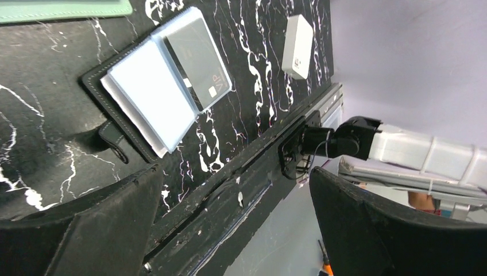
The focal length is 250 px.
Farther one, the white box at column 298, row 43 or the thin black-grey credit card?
The white box.
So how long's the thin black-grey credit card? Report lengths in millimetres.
Around 85 millimeters.
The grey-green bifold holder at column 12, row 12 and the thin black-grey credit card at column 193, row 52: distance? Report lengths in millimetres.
Around 142 millimeters.
